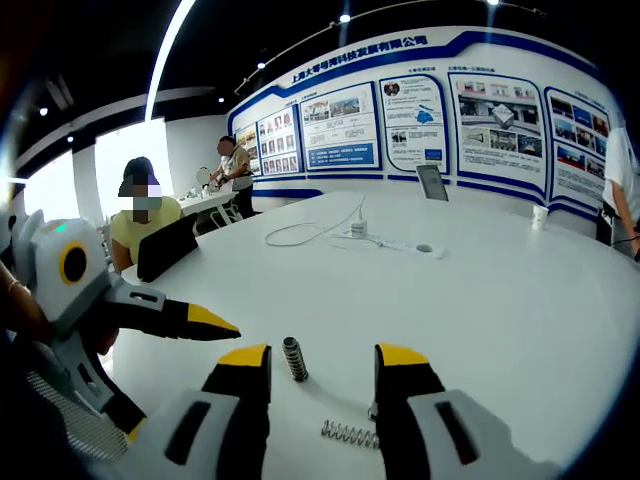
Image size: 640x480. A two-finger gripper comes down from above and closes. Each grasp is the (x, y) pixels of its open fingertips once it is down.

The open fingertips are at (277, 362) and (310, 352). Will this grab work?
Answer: Yes

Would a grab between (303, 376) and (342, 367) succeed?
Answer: No

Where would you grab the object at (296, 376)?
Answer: [[277, 366], [313, 357]]

